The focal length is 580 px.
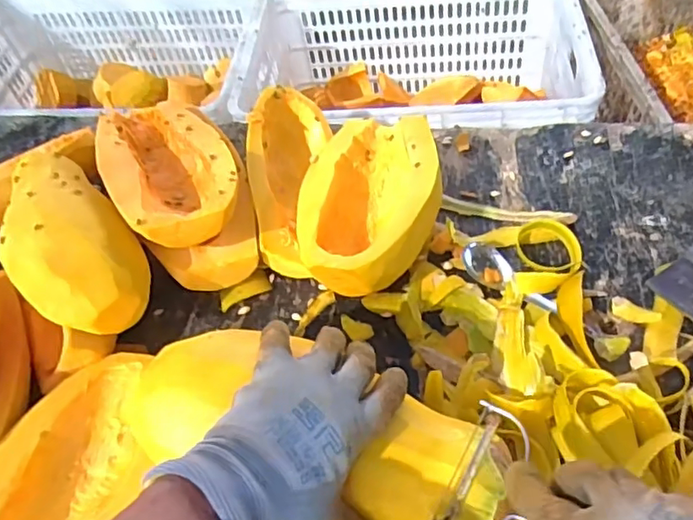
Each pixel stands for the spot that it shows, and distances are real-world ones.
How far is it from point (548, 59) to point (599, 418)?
77.7cm

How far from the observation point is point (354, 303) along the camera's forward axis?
0.583 m

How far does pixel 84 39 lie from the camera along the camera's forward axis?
3.771 ft

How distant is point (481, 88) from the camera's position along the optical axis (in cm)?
104.8

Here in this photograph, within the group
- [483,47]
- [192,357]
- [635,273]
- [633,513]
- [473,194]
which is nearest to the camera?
[633,513]

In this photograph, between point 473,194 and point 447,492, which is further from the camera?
point 473,194

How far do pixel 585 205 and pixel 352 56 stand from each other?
0.612m

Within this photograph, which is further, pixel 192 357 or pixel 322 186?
pixel 322 186

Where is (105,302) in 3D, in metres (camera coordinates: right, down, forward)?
(-0.203, 0.036, 0.512)

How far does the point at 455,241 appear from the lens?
595 mm

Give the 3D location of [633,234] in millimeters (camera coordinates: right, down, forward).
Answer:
(296, -27, 582)

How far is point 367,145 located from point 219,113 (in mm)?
300

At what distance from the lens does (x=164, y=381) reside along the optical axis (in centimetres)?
41.3

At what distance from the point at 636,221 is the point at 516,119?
241 millimetres

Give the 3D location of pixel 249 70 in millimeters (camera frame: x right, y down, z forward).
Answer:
(-143, -282, 881)

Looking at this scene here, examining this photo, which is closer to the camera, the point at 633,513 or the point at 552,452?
the point at 633,513

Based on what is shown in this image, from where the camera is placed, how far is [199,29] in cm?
109.4

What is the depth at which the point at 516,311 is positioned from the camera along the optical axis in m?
0.537

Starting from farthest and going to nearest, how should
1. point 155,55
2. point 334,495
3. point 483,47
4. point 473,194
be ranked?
point 155,55, point 483,47, point 473,194, point 334,495

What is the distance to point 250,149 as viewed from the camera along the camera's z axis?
62.2cm

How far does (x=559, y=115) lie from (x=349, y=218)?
0.347 meters

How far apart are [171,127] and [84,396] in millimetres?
292

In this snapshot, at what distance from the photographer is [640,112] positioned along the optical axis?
790 millimetres
